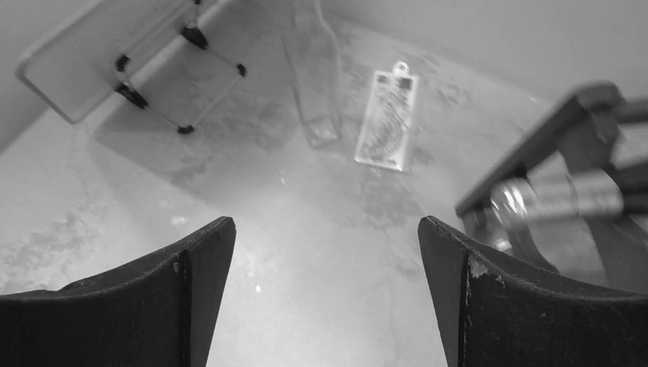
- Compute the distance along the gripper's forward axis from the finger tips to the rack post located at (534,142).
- Approximately 4.7 in.
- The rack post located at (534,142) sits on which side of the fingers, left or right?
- From what I can see, right.
